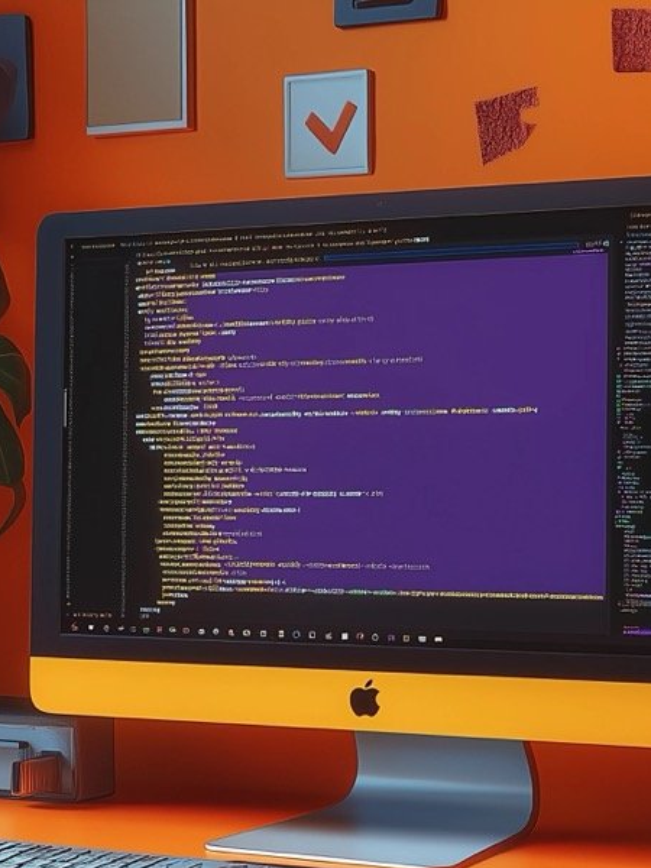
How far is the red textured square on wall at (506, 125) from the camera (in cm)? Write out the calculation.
Endpoints: (535, 87), (482, 164)
True span ≈ 9.0 cm
Span in pixels = √((535 - 482)² + (164 - 87)²) = 93 px
Focal length ≈ 1780 px
Depth = focal length · true span / span in pixels = 1780 · 9.0 / 93 = 172.3 cm
